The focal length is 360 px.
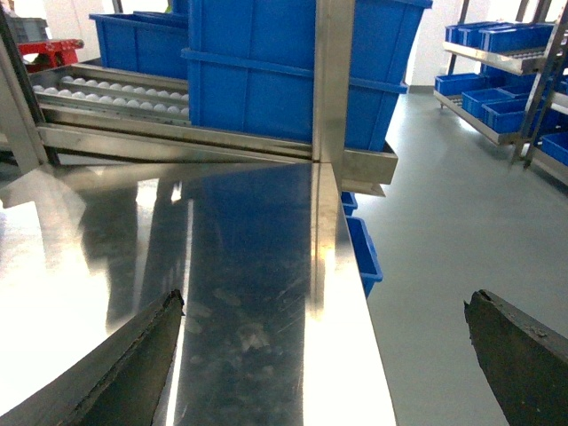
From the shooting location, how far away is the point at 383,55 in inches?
28.50

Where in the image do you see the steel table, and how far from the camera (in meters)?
(249, 267), 0.450 meters

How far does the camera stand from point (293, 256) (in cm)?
47.0

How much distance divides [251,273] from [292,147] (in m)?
0.420

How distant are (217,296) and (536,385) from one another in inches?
14.08

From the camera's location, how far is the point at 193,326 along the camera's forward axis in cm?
36.3

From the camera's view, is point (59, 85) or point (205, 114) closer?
point (205, 114)

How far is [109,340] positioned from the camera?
7.8 cm

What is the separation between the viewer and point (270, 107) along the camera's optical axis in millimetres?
793

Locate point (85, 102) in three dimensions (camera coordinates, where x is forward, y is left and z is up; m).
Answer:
(0.921, 0.535, 0.308)

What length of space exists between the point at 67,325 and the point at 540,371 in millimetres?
410

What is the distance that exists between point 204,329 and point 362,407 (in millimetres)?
168

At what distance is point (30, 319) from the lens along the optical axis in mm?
367

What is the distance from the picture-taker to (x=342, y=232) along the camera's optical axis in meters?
0.526

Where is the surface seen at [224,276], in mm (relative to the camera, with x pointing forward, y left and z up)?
(433, 80, -69)

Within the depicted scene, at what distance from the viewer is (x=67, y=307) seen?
1.258 feet

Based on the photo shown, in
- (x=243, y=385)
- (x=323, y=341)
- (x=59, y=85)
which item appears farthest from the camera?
(x=59, y=85)

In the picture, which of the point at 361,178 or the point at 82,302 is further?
the point at 361,178
